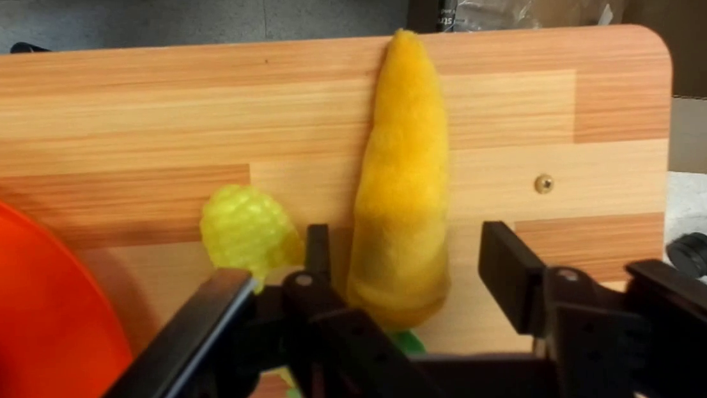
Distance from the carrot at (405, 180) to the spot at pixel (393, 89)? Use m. 0.034 m
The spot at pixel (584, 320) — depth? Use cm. 10.1 cm
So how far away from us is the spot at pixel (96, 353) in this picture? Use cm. 18.7 cm
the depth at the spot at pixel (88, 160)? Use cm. 18.4 cm
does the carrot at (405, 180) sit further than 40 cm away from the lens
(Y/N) N
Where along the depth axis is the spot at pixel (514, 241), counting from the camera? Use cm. 15.1 cm
